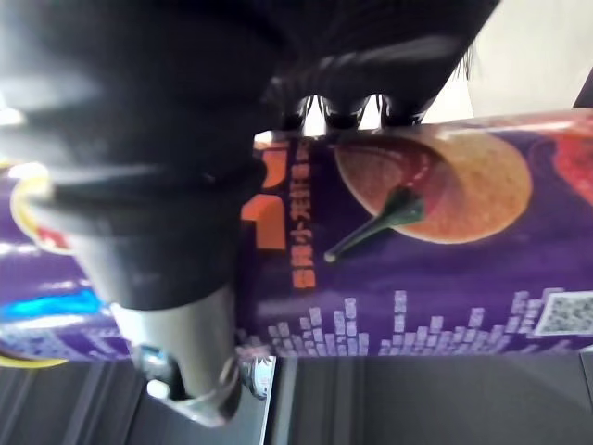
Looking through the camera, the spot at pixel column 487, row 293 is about 7.3 cm away.
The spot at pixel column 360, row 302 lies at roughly 7.6 cm from the camera.
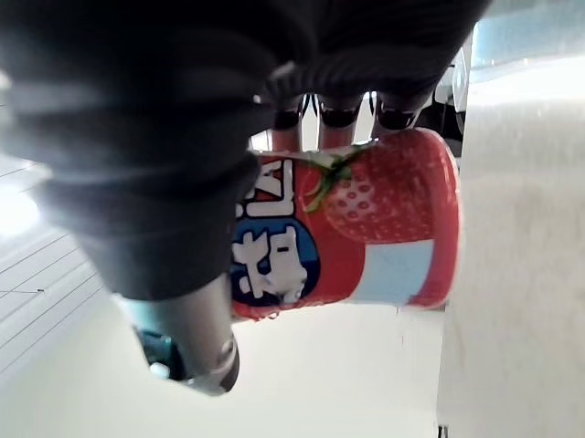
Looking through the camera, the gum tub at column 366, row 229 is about 9.2 cm away.
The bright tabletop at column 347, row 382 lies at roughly 89.7 cm from the camera.
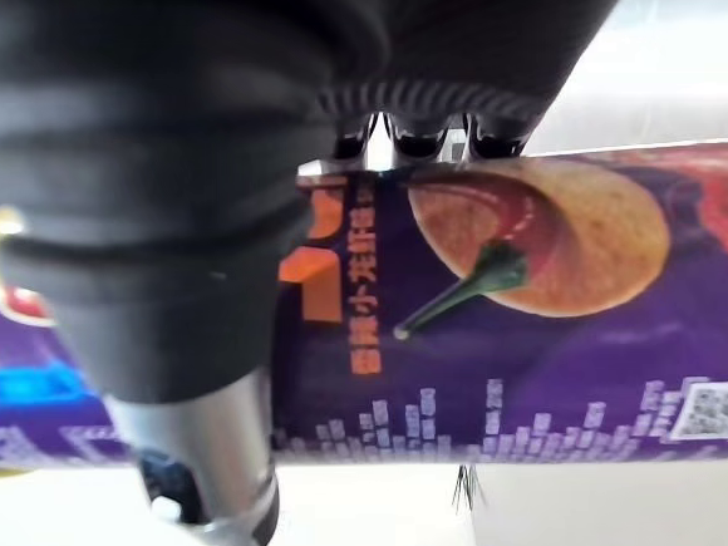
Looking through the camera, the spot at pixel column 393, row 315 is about 7.7 cm away.
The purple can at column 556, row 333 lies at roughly 7.7 cm from the camera.
